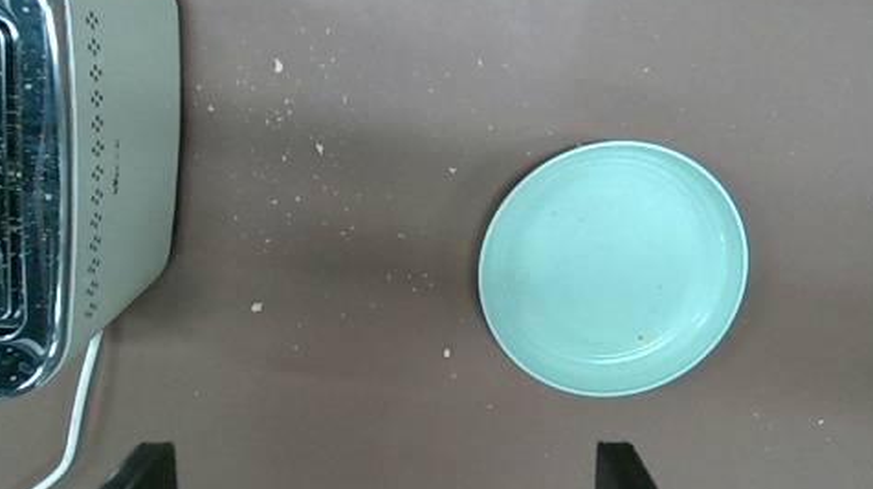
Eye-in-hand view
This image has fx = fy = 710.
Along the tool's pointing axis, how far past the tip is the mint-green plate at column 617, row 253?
37.0 cm
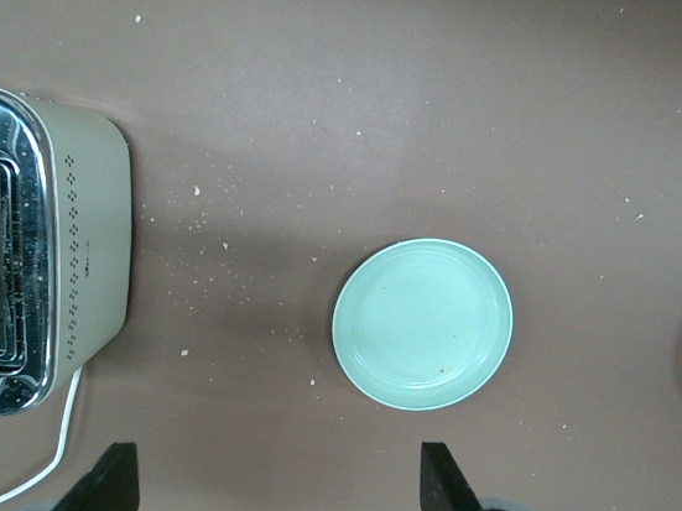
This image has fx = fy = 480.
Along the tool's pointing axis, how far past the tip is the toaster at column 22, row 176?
17.3 cm
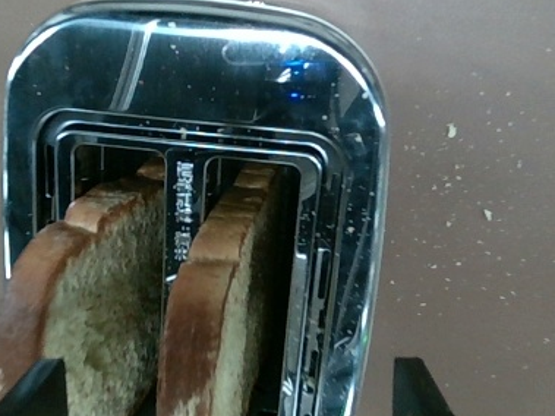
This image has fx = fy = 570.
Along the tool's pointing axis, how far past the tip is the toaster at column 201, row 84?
4.8 cm
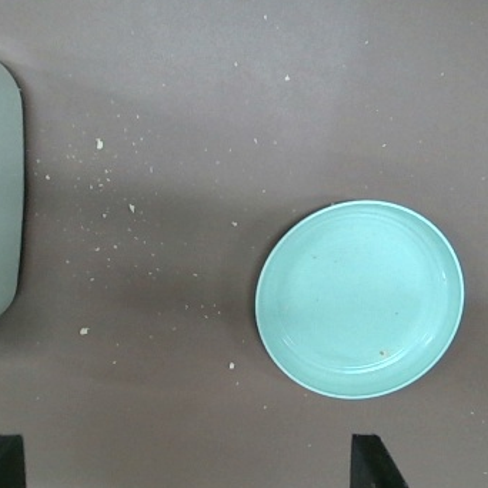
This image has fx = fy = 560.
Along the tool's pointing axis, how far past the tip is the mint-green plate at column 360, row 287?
37.2 cm
